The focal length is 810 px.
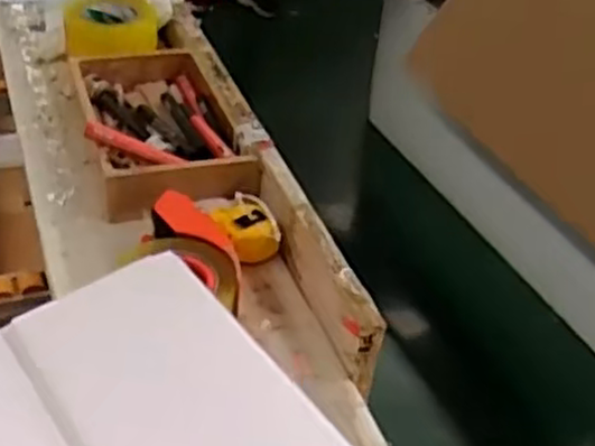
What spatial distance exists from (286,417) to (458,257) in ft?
4.93

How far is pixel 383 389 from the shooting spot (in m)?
1.80

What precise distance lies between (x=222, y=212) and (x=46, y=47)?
0.50 m

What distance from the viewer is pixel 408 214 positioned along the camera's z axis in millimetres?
2489

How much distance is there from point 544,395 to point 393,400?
368 millimetres

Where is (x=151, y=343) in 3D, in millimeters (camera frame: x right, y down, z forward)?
(-118, 98, 659)

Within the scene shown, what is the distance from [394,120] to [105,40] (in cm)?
156.9

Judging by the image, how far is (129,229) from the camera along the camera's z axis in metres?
0.86

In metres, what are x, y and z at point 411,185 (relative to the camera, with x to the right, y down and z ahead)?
(0.345, -0.113, 2.466)

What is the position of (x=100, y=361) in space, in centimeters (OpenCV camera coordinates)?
(-15.6, 11.0, 64.2)

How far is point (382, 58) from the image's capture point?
2.61 meters

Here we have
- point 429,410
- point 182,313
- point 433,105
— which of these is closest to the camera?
point 182,313

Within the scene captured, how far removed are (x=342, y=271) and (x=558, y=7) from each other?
151.9cm

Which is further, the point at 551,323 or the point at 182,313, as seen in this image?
the point at 551,323

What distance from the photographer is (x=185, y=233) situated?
2.585 ft

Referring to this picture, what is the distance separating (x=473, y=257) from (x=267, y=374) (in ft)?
4.86

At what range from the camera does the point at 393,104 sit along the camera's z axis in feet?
8.45

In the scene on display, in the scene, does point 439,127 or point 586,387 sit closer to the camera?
point 586,387

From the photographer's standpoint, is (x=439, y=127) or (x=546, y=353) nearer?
(x=546, y=353)

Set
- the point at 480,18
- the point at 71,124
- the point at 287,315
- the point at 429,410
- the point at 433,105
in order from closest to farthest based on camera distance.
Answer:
1. the point at 287,315
2. the point at 71,124
3. the point at 429,410
4. the point at 480,18
5. the point at 433,105

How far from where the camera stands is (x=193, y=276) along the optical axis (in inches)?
28.27

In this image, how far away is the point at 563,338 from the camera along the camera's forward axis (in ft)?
6.24

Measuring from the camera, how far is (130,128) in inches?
39.42
